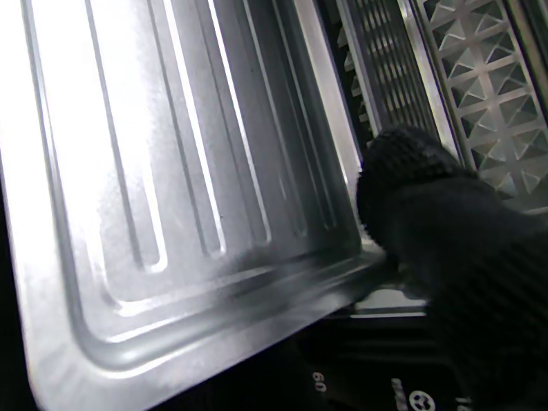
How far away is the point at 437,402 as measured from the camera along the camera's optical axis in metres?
0.104

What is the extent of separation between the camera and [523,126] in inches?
9.38

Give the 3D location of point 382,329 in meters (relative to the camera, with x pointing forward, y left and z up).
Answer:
(0.118, -0.031, -0.037)

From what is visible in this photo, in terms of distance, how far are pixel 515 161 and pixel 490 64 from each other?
0.061 metres

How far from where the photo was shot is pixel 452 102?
260mm

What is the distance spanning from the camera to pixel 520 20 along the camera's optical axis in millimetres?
228

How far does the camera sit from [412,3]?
0.271m

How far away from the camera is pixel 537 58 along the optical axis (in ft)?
0.742

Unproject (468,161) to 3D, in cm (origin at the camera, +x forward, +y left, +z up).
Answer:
(25.7, -12.1, 2.8)

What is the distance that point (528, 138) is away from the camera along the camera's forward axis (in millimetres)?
237

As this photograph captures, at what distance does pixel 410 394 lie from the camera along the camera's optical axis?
0.107 meters

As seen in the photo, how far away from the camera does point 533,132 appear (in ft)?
0.773

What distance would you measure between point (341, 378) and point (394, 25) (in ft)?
0.815

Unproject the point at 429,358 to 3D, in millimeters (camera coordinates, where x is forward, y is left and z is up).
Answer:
(106, -40, -40)

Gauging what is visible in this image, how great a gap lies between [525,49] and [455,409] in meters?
0.211
